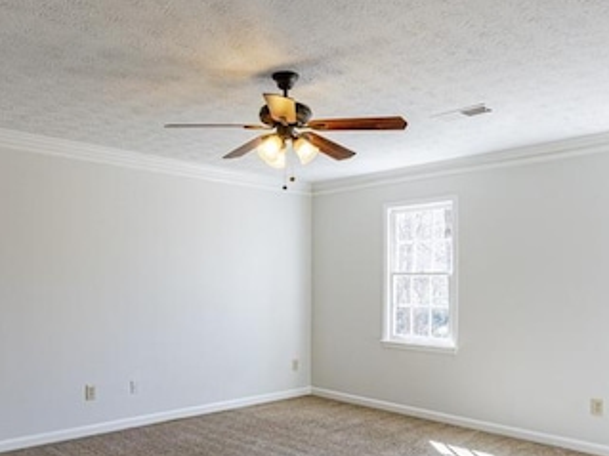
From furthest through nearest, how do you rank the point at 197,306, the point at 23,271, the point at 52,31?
the point at 197,306, the point at 23,271, the point at 52,31

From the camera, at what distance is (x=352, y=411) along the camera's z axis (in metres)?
6.14

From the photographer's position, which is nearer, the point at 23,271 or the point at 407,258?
the point at 23,271

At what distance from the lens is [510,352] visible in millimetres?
5373

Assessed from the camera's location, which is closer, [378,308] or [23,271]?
[23,271]

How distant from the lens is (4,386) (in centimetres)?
449

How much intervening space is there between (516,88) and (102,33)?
2476 mm

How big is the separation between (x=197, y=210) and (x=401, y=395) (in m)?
2.86

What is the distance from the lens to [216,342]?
6.04 metres

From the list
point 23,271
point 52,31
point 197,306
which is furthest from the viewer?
point 197,306

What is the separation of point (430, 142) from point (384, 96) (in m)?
1.34

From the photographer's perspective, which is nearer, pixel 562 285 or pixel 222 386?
pixel 562 285

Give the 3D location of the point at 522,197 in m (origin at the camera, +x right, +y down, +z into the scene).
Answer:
(1.90, -0.24, 5.44)

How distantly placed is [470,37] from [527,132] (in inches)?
80.9

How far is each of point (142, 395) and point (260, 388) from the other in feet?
4.94

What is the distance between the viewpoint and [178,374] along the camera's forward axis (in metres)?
5.67

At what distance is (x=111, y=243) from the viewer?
5293 millimetres

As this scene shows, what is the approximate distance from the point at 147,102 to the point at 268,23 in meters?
1.41

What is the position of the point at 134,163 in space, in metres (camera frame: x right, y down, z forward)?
(-1.60, -0.58, 5.49)

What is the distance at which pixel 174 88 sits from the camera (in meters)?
3.73

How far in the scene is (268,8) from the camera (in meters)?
2.73

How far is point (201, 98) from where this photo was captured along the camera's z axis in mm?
3906

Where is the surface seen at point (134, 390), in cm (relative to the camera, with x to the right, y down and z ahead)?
(-161, 154, 532)
